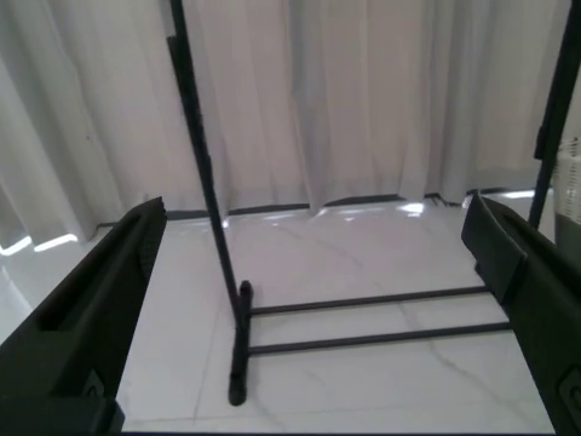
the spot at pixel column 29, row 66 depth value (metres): 1.274
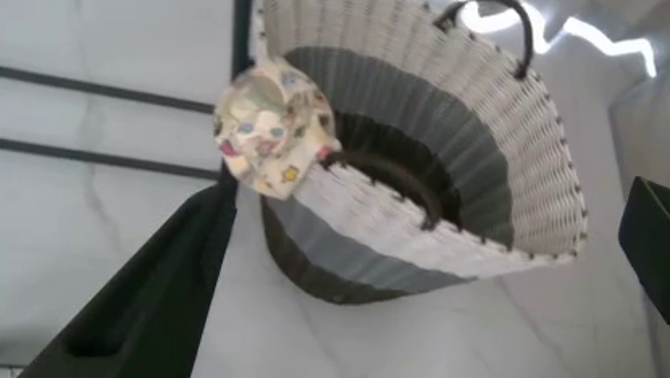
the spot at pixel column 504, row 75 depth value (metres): 0.747
